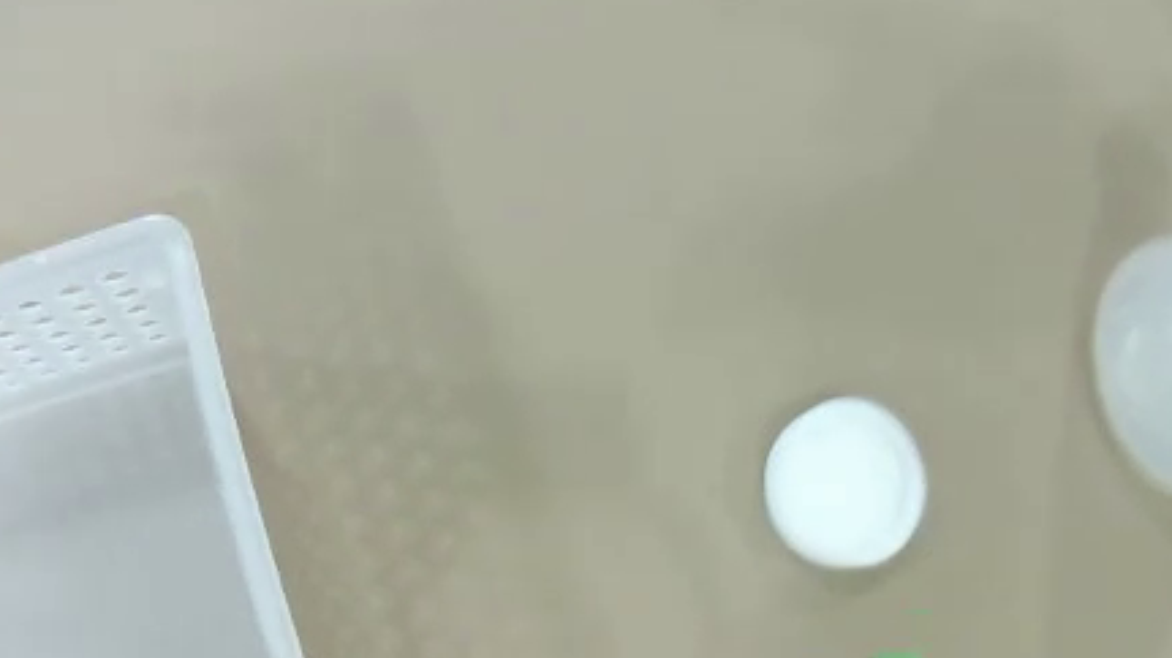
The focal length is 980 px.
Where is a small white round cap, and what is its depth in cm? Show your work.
Pixel: (849, 482)
Opposite edges: (844, 398), (844, 569)
Size in pixels = 569 - 398 = 171 px
Actual size ≈ 5.6 cm
Depth = focal length * actual size / size in pixels = 980 * 5.6 / 171 = 32.1 cm
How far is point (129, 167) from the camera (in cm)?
29.3
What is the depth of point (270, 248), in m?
0.297
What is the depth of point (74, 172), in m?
0.289
